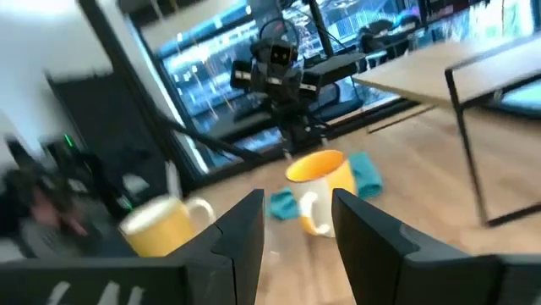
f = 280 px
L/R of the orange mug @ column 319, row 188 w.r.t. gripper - right
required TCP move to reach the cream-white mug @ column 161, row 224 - 17.5 cm to the left, then 17.7 cm down, then 23.2 cm forward
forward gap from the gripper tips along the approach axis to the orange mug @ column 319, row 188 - 20.7 cm
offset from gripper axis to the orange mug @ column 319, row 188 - 4.3 cm to the right, then 10.5 cm down
